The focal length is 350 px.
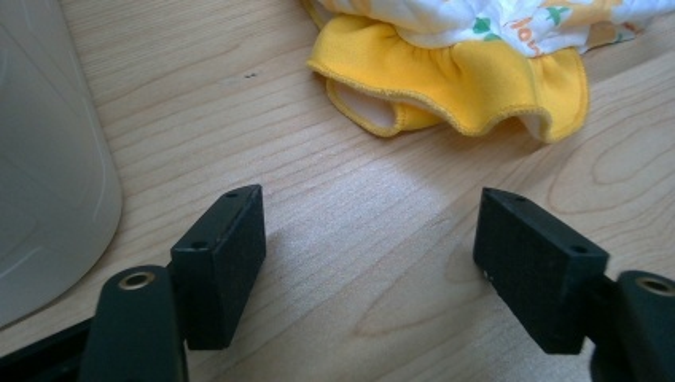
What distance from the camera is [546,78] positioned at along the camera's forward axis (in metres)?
0.131

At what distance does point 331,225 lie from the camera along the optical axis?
11.0 cm

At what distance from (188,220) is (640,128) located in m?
0.169

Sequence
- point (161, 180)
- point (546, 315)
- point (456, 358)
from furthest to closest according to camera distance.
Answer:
point (161, 180) > point (456, 358) > point (546, 315)

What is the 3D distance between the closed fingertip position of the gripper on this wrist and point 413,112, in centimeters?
3.9

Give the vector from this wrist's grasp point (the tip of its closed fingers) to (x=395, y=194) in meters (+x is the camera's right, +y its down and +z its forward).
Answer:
(0.010, -0.006, 0.002)

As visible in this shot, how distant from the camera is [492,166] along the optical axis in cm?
12.2

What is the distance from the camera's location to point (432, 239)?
0.356 feet

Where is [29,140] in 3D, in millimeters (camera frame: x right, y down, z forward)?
(-67, -11, 74)

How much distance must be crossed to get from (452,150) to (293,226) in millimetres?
63

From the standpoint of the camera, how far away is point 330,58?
125 mm

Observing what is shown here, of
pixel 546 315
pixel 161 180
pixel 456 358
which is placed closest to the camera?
pixel 546 315

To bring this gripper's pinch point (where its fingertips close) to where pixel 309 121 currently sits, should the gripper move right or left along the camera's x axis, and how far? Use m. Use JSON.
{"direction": "left", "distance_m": 0.020}

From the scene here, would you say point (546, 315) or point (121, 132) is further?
point (121, 132)

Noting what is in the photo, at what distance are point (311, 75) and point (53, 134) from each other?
9.1 cm

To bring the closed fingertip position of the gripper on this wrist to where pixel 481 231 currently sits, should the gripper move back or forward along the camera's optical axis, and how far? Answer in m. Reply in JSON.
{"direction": "back", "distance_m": 0.023}

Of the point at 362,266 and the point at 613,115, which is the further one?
the point at 613,115

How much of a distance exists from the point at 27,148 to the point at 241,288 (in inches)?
2.16

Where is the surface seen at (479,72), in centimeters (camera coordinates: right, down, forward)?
(4.4, -3.7, 10.7)

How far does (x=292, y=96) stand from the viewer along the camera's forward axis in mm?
138

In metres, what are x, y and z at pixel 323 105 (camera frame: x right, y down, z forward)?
(-0.005, -0.033, 0.135)

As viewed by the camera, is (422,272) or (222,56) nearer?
(422,272)

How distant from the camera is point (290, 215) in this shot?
4.41 inches

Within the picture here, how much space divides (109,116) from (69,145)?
0.174ft

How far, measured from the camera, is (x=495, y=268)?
0.083 meters

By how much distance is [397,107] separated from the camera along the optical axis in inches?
4.67

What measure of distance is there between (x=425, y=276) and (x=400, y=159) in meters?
0.042
